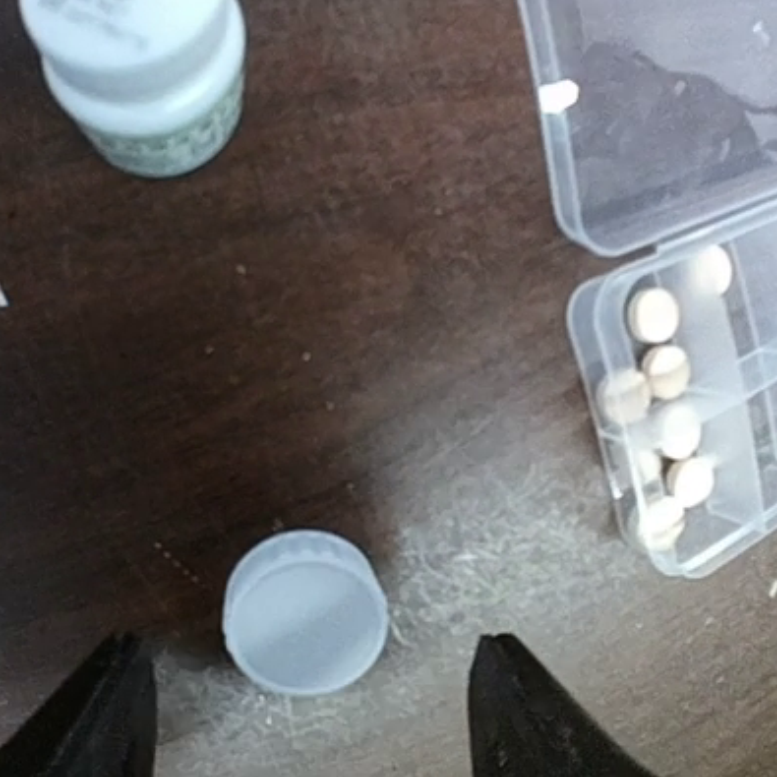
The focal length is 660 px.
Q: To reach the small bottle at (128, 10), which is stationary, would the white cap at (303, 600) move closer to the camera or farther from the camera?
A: closer
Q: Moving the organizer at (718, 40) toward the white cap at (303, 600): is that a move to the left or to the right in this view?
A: left
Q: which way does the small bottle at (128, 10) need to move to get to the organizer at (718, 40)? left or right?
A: right
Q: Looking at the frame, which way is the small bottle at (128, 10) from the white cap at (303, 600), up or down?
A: up
